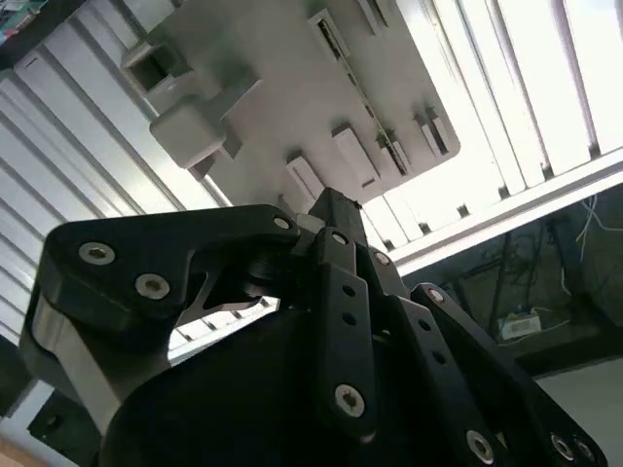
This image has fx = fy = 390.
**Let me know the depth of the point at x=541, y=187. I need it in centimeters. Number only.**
35.5

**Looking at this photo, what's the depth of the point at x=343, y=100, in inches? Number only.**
12.4

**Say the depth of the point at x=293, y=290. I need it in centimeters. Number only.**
11.4

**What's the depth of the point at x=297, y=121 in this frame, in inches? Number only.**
12.8

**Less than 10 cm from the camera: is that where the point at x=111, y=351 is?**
yes

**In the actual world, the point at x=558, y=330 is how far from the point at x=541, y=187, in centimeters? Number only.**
140.3

